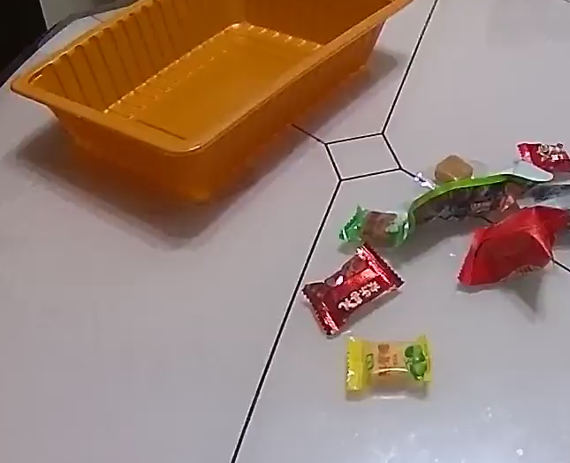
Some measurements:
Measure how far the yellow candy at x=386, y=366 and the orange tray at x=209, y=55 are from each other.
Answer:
38.5 cm.
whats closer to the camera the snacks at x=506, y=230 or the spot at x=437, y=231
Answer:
The snacks at x=506, y=230.
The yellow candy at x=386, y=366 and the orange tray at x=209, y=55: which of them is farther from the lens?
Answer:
The orange tray.
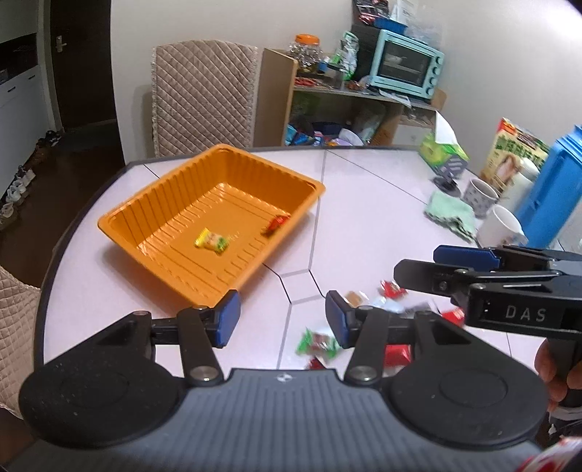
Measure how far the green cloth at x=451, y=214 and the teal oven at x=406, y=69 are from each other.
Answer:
103.1 cm.
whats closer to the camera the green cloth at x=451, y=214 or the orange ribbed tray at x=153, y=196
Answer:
The orange ribbed tray.
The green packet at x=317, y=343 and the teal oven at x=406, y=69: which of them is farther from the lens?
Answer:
The teal oven.
